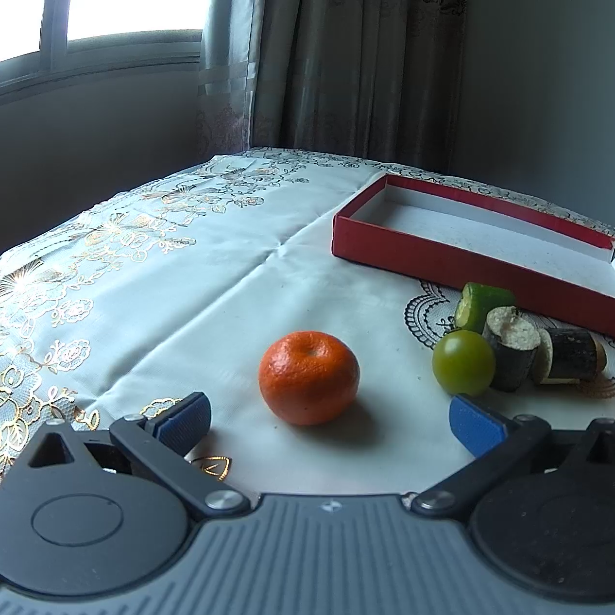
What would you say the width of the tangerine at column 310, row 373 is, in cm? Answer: About 4.4 centimetres.
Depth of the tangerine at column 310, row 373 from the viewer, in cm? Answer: About 14.7 centimetres.
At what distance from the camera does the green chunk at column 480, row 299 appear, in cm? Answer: About 21.1 centimetres.
